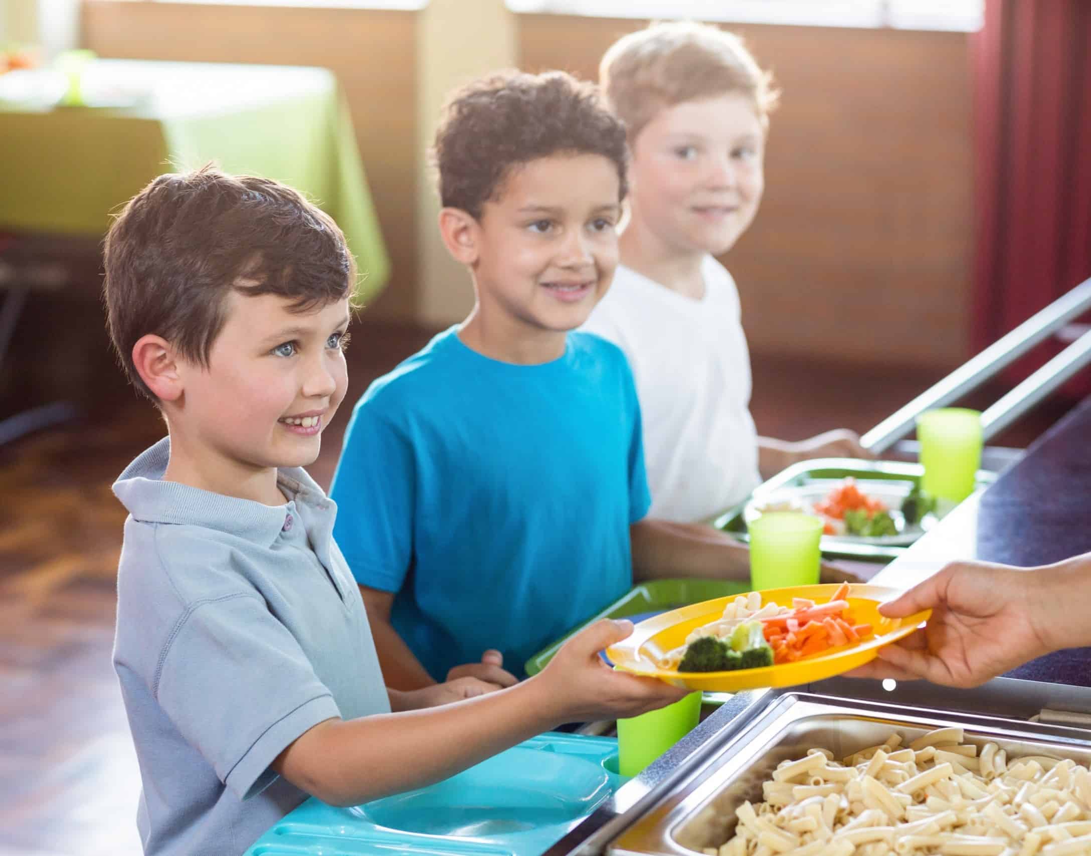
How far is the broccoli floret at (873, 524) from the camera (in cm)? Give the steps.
Edges: (843, 523), (895, 523)
Real size ~ 5.0 cm
Size in the image = 895 - 843 = 52 px
Focal length ~ 2820 px
Depth = focal length * real size / size in the image = 2820 * 5.0 / 52 = 271.2 cm
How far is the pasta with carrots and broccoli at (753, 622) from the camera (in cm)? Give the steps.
Edges: (658, 660), (874, 632)
Real size ~ 16.0 cm
Size in the image = sqrt((874 - 658)**2 + (660 - 632)**2) = 218 px
Depth = focal length * real size / size in the image = 2820 * 16.0 / 218 = 207.0 cm
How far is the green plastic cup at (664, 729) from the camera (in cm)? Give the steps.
Edges: (700, 692), (620, 774)
Real size ~ 8.8 cm
Size in the image = sqrt((700 - 620)**2 + (774 - 692)**2) = 115 px
Depth = focal length * real size / size in the image = 2820 * 8.8 / 115 = 215.8 cm
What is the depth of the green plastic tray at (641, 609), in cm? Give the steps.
Edges: (526, 672), (749, 584)
Real size ~ 21.8 cm
Size in the image = sqrt((749 - 526)**2 + (672 - 584)**2) = 240 px
Depth = focal length * real size / size in the image = 2820 * 21.8 / 240 = 256.1 cm
